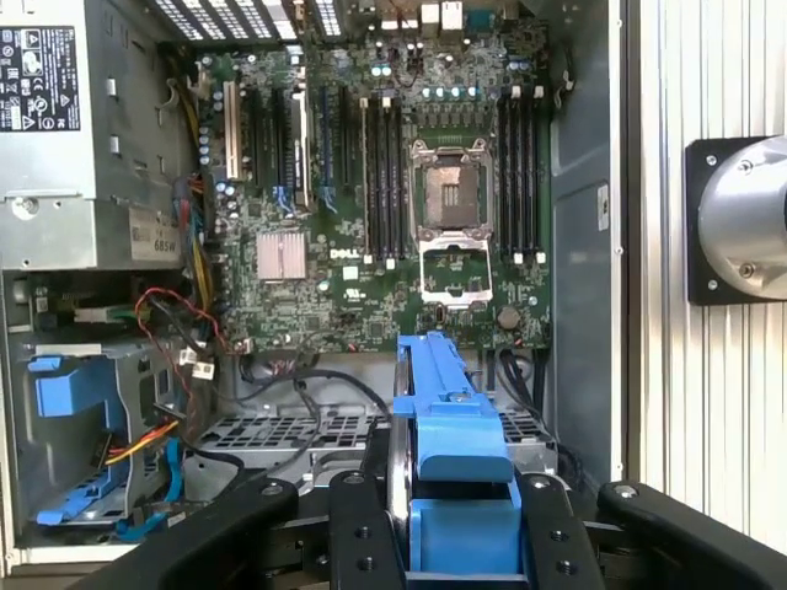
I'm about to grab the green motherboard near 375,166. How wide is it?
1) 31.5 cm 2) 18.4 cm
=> 1) 31.5 cm
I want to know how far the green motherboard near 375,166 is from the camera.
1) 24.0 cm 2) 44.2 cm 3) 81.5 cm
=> 2) 44.2 cm
